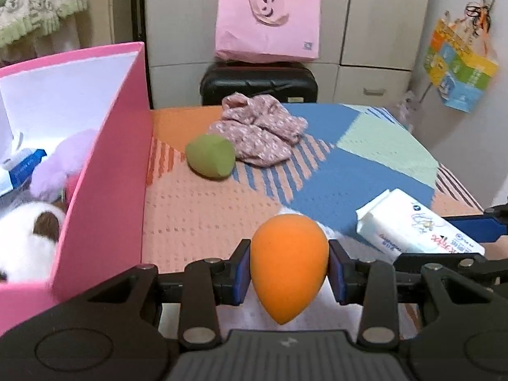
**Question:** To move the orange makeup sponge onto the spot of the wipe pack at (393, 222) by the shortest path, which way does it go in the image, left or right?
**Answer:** right

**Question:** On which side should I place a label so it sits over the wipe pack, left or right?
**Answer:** right

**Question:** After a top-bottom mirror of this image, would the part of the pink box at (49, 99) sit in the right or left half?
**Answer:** left

